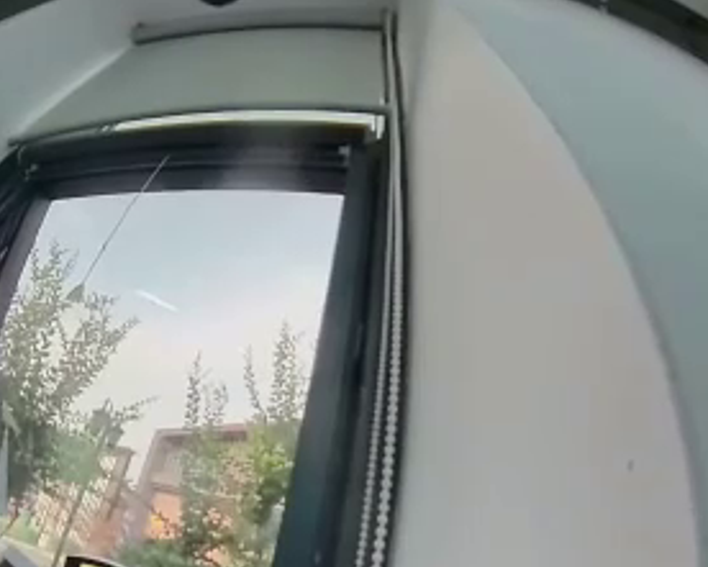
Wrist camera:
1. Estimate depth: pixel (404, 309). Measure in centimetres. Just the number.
37
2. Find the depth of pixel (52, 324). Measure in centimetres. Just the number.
56
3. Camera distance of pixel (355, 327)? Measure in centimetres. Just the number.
39
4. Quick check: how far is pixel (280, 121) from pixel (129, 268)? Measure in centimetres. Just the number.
36
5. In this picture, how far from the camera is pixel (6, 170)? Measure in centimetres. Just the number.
63
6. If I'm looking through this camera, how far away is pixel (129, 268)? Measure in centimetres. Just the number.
62
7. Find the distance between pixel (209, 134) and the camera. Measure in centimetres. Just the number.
67
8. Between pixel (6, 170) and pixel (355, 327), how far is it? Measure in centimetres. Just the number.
79
